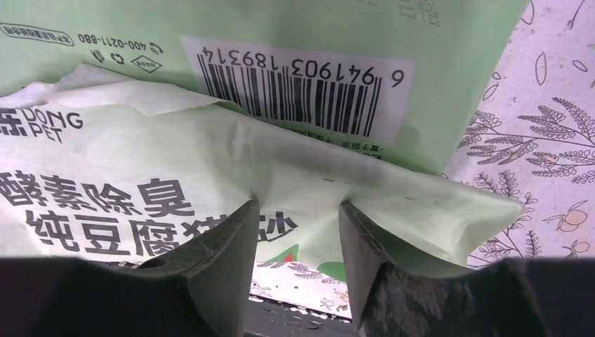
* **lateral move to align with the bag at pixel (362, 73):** Right: 2.2 cm
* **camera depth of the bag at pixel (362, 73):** 10.3 cm
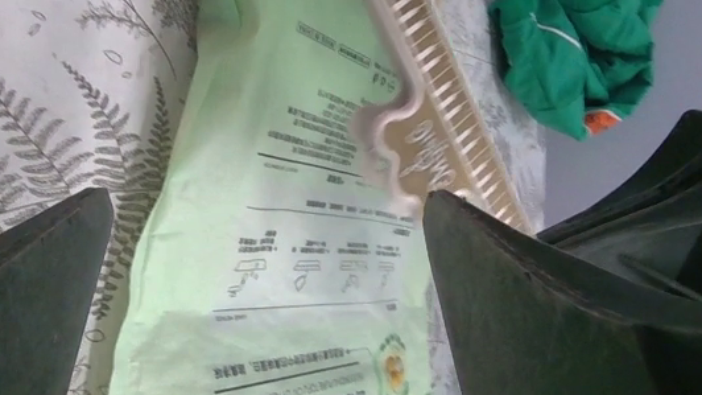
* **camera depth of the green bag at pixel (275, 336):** 28.5 cm
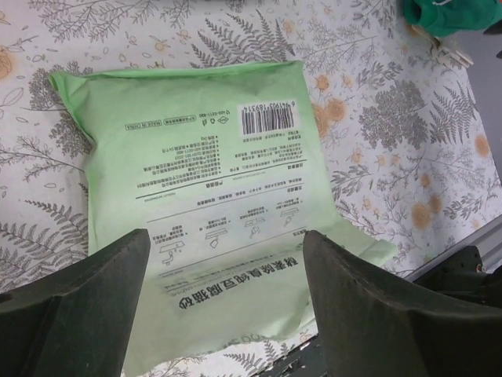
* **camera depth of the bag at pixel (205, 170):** 31.6 cm
